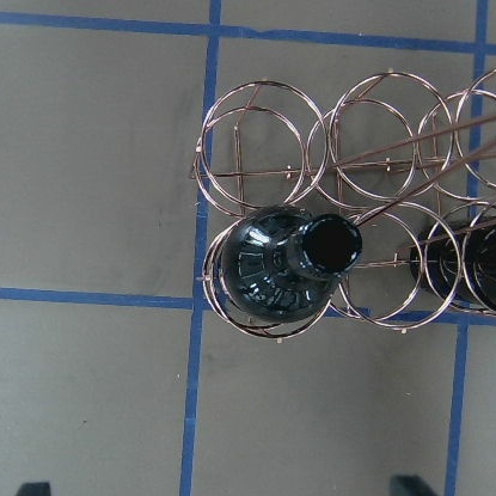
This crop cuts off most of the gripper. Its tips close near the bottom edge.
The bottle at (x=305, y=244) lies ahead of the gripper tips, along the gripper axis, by 7.7 cm.
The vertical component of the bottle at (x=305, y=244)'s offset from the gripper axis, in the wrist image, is 7.0 cm up.
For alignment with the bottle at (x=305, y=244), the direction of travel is right.
